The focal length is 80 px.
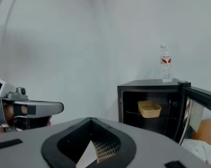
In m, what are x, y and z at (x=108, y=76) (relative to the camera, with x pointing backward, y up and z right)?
(-0.881, 0.085, 0.033)

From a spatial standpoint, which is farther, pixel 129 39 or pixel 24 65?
pixel 129 39

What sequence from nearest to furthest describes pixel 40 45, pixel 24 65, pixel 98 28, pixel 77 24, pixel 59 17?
pixel 24 65, pixel 40 45, pixel 59 17, pixel 77 24, pixel 98 28

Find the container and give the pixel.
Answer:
[149, 109]

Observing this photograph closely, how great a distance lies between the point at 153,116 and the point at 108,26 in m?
0.974

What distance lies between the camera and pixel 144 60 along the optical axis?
2.257ft

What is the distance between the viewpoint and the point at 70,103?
58.2 cm

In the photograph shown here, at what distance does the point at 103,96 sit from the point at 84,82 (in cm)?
30.3

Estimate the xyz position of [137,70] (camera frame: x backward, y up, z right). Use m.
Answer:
(-0.743, 0.126, 0.310)

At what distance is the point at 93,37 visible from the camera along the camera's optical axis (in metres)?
0.789

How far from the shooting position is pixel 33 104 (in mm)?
110

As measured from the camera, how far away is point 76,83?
0.623 metres

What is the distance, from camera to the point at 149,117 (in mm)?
387

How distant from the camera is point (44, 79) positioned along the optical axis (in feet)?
1.394

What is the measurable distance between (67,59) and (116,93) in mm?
587

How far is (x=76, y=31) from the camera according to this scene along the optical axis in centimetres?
62.3

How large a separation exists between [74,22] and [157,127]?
1.259 metres

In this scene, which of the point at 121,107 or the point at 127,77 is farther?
the point at 127,77
